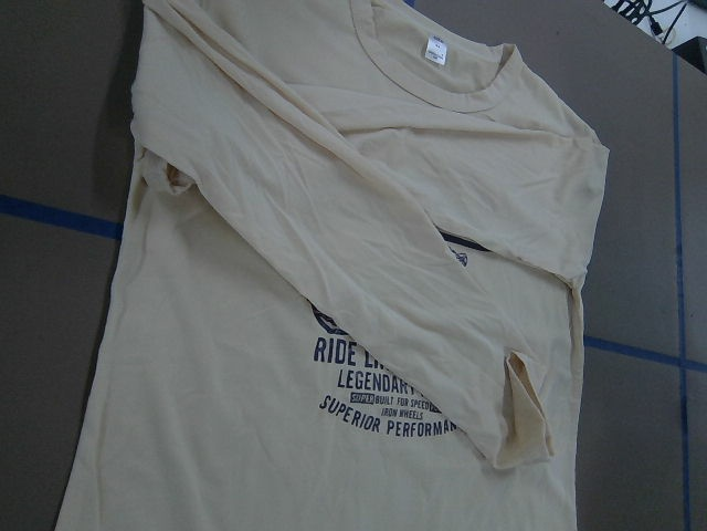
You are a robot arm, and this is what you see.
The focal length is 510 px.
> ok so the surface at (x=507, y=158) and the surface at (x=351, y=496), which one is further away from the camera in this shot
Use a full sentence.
Between the surface at (x=351, y=496) and the surface at (x=507, y=158), the one that lies farther from the camera is the surface at (x=507, y=158).
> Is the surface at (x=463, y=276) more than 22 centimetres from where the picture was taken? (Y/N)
Y
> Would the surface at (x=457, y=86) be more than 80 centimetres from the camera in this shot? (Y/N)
N
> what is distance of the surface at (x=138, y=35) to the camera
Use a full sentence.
Looking through the camera, the surface at (x=138, y=35) is about 33.0 centimetres away.
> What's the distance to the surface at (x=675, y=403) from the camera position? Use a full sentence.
The camera sees the surface at (x=675, y=403) at a depth of 54.7 centimetres.
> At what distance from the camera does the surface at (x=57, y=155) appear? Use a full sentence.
The estimated depth of the surface at (x=57, y=155) from the camera is 29.7 centimetres.
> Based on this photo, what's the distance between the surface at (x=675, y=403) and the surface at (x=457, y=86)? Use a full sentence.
The surface at (x=675, y=403) and the surface at (x=457, y=86) are 40.5 centimetres apart.
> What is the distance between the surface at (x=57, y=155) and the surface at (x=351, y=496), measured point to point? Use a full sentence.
The distance of the surface at (x=57, y=155) from the surface at (x=351, y=496) is about 28.3 centimetres.
